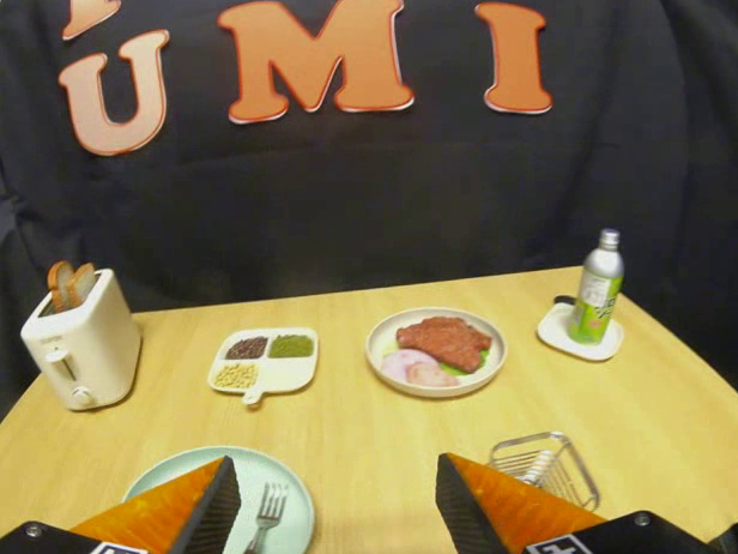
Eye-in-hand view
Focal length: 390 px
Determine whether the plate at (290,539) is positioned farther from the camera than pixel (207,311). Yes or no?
no
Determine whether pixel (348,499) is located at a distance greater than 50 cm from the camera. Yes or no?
no
